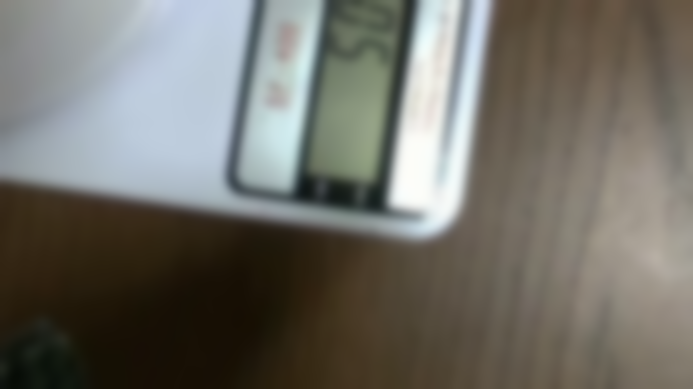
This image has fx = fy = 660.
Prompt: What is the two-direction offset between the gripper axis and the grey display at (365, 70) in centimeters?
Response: 0.7 left / 1.0 up

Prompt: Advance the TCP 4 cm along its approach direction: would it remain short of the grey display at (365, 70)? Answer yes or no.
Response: yes

